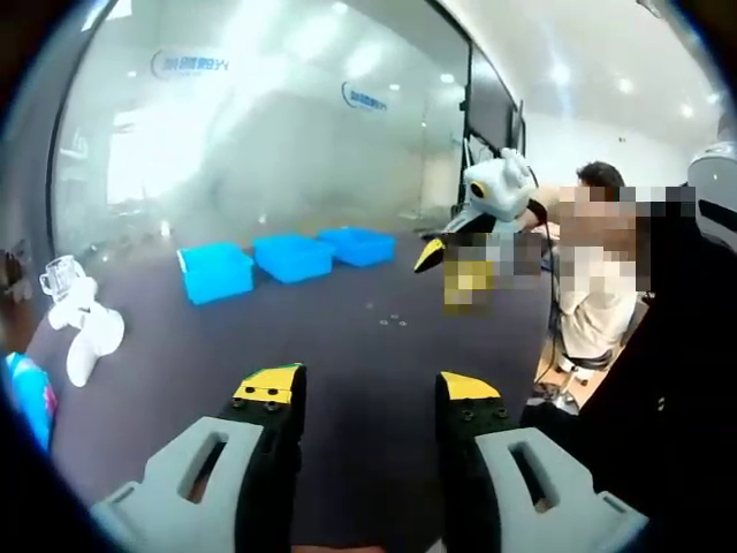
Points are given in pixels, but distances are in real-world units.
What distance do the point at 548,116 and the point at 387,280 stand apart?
3194mm

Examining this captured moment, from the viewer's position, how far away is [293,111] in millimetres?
596

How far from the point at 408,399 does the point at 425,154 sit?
117.2 centimetres

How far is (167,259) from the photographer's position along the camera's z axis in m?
0.454

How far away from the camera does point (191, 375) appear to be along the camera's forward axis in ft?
0.563

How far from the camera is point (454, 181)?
54.70 inches

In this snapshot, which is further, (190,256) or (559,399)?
(559,399)

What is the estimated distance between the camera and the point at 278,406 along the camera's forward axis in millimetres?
71

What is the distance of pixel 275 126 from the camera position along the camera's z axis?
578mm

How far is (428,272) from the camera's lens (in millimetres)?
552

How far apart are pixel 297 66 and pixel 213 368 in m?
0.812

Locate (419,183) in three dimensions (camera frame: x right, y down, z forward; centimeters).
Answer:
(22.1, -42.0, 114.4)

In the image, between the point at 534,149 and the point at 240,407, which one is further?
the point at 534,149

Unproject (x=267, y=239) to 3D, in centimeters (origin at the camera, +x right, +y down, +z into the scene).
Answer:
(-24.1, -6.6, 50.8)

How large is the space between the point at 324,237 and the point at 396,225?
0.556 meters

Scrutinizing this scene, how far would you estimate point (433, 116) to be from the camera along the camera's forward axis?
1079 mm

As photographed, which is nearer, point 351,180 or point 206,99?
point 206,99
